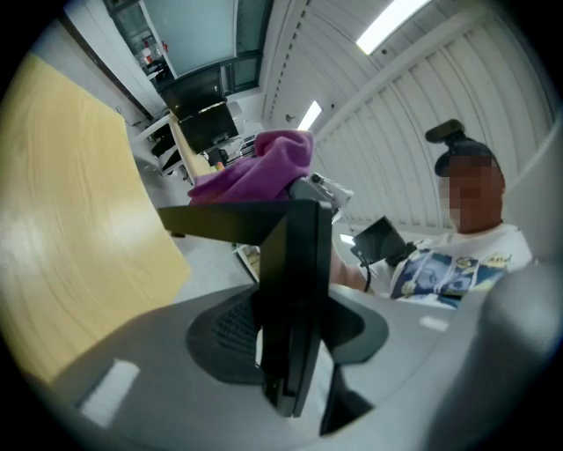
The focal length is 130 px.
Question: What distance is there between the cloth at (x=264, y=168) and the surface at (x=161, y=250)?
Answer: 13.3 inches

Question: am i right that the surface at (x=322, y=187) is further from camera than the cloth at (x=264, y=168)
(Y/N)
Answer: Y

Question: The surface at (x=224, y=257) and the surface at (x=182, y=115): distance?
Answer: 95.1 inches

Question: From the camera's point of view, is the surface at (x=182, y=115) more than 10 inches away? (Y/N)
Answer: Y

